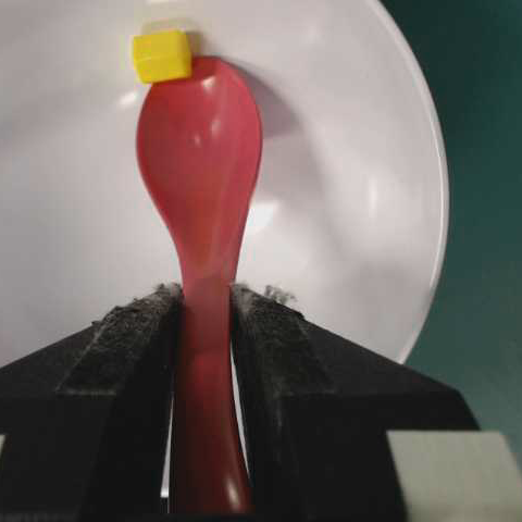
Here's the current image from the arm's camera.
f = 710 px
Could you tell me how far apart the white bowl located at [3, 216] and the yellow hexagonal prism block located at [161, 57] really are?
Options: 0.47 m | 0.07 m | 0.14 m | 0.25 m
0.07 m
Which object lies further away from the lens, the white bowl or the yellow hexagonal prism block?
Options: the yellow hexagonal prism block | the white bowl
the white bowl
